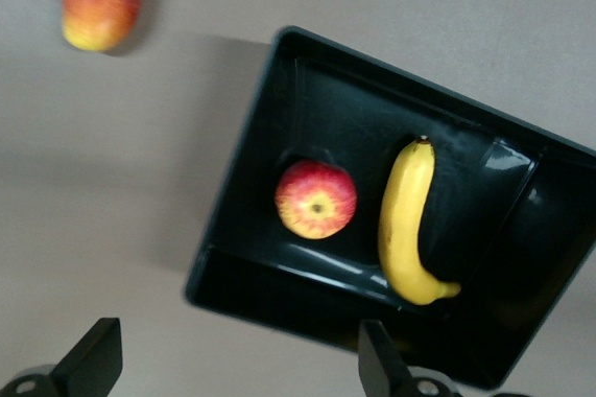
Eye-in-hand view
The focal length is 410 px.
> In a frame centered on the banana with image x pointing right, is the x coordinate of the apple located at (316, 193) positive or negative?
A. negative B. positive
A.
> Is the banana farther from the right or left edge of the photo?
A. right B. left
B.
